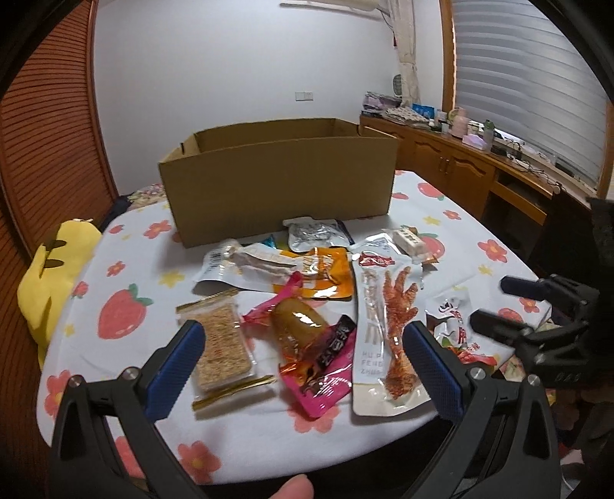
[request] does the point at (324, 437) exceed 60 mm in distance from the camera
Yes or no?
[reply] yes
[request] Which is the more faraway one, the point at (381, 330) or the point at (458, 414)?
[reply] I'd go with the point at (381, 330).
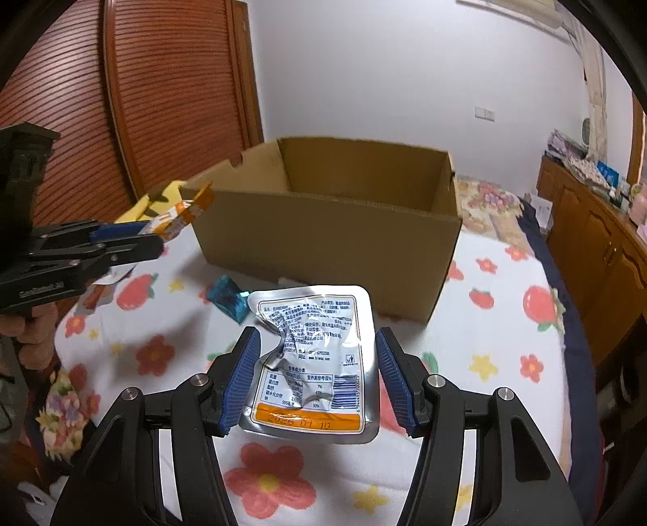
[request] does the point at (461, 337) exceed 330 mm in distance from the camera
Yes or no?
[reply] no
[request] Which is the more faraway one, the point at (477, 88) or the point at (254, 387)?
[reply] I'd go with the point at (477, 88).
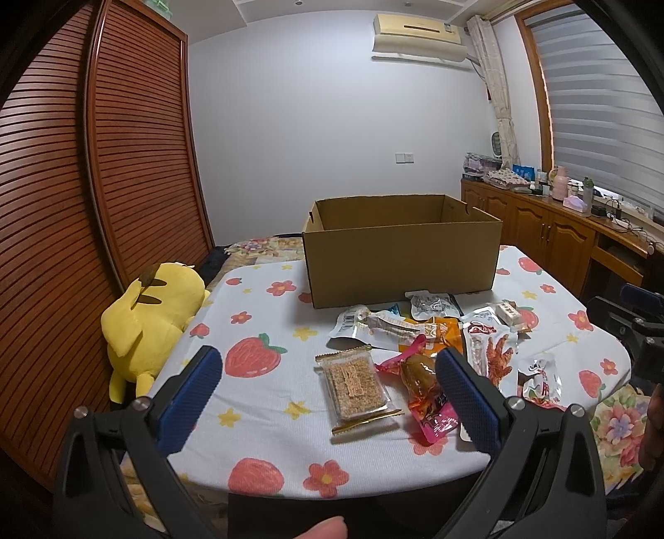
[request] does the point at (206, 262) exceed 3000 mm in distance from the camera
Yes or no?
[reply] no
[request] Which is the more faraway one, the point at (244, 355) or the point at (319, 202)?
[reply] I'd go with the point at (319, 202).
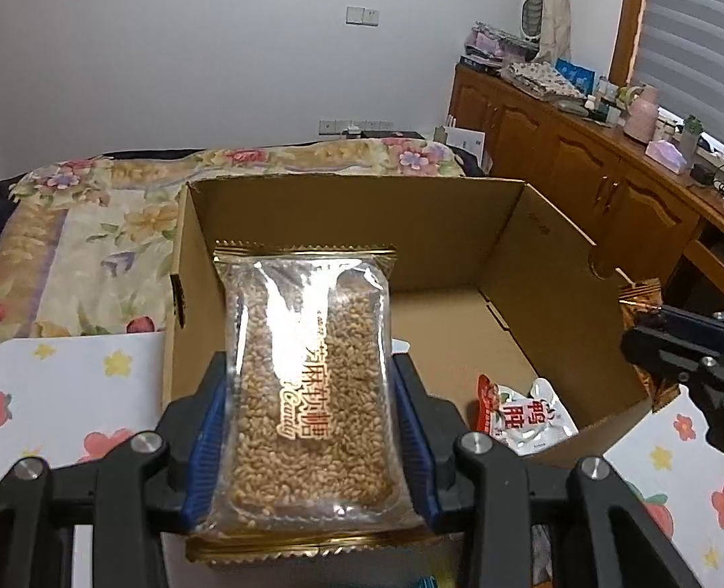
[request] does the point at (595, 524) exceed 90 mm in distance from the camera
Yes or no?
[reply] no
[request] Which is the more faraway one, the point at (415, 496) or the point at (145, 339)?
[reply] I'd go with the point at (145, 339).
